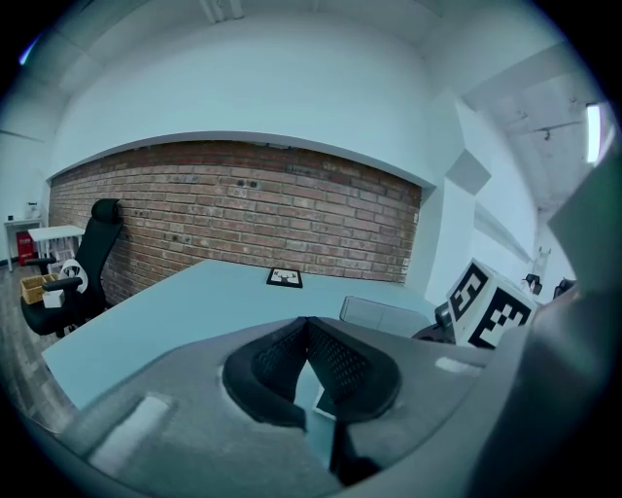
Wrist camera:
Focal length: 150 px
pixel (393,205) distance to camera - 0.824 m
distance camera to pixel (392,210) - 0.828 m
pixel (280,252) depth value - 0.786 m
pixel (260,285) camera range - 0.567 m
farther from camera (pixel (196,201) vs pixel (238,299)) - pixel (196,201)
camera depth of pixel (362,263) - 0.854 m
